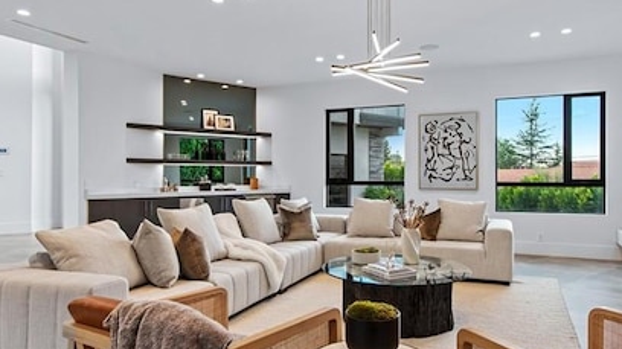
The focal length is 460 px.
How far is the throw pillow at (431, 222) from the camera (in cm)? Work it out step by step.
Opposite edges: (438, 207), (432, 240)
Physical span ≈ 39.0 cm
Apparent span = sqrt((438 - 432)^2 + (240 - 207)^2) = 34 px
Distance = focal length * physical span / apparent span = 460 * 39.0 / 34 = 527.6 cm
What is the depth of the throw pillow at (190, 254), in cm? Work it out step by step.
Opposite edges: (185, 228), (198, 281)
Physical span ≈ 39.0 cm
Apparent span = sqrt((198 - 185)^2 + (281 - 228)^2) = 55 px
Distance = focal length * physical span / apparent span = 460 * 39.0 / 55 = 326.2 cm
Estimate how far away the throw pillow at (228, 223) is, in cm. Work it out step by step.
Opposite edges: (223, 212), (233, 238)
Physical span ≈ 27.3 cm
Apparent span = sqrt((233 - 223)^2 + (238 - 212)^2) = 28 px
Distance = focal length * physical span / apparent span = 460 * 27.3 / 28 = 448.5 cm
